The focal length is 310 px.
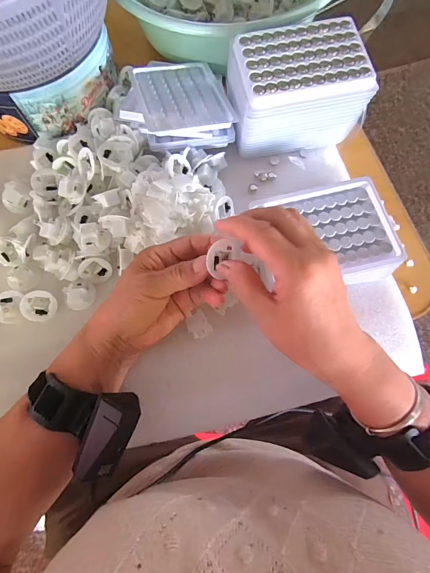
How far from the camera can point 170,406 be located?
1.016ft

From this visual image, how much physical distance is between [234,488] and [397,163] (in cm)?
138.3

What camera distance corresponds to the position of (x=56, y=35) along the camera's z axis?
29.1cm

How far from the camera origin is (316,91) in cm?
30.4

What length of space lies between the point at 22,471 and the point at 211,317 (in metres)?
0.201

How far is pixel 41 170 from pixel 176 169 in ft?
0.523

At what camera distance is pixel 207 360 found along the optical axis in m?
0.318

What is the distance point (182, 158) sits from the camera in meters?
0.347

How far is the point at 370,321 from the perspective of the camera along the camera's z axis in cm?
32.1

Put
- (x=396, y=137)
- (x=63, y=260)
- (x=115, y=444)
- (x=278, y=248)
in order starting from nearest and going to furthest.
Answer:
(x=278, y=248) < (x=115, y=444) < (x=63, y=260) < (x=396, y=137)

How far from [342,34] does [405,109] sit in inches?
54.22

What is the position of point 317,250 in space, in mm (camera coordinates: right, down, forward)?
(67, -24, 205)

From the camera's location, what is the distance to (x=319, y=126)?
34.7cm

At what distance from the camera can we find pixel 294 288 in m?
0.197

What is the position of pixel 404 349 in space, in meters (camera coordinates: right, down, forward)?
(0.192, 0.064, 0.319)

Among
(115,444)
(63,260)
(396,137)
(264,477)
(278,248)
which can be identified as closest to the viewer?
(278,248)

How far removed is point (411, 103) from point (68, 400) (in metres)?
1.728

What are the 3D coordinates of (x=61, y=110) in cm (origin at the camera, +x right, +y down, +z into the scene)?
(-18.2, -20.9, 37.3)

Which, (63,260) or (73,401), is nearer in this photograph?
(73,401)

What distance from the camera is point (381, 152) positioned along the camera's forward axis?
1.263 m

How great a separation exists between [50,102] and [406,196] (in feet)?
4.196

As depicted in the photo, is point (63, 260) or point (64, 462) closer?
point (64, 462)

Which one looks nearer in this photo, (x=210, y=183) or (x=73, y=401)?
(x=73, y=401)
